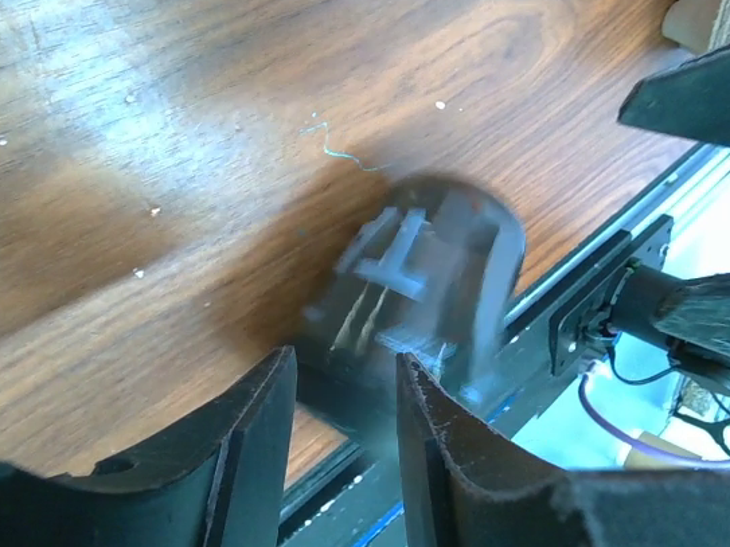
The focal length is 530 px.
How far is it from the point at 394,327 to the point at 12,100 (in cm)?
13.5

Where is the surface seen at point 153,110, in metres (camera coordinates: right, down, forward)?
(-0.065, -0.050, 0.161)

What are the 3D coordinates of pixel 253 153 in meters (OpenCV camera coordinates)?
(-0.040, -0.043, 0.190)

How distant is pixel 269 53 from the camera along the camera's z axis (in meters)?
0.179

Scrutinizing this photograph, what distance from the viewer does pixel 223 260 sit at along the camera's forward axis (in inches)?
7.82

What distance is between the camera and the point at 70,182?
0.504 feet

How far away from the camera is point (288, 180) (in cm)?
20.4

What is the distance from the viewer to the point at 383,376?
0.629 ft

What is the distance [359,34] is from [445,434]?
0.165 m

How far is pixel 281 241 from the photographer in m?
0.214

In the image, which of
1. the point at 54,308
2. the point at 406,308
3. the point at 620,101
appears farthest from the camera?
the point at 620,101

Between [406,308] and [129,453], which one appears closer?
[129,453]

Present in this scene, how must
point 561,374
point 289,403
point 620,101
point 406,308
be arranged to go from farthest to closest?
1. point 561,374
2. point 620,101
3. point 406,308
4. point 289,403

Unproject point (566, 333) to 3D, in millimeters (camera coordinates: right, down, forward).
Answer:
(168, 50, 432)

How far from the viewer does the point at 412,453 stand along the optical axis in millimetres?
96

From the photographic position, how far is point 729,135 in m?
0.147

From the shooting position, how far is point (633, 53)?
350mm

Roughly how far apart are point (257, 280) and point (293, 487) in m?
0.134

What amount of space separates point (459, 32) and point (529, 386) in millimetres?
300

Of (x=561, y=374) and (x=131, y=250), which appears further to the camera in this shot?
(x=561, y=374)

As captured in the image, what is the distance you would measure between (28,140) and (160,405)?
0.355 feet

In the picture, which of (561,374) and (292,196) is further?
(561,374)

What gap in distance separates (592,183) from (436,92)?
0.198 metres
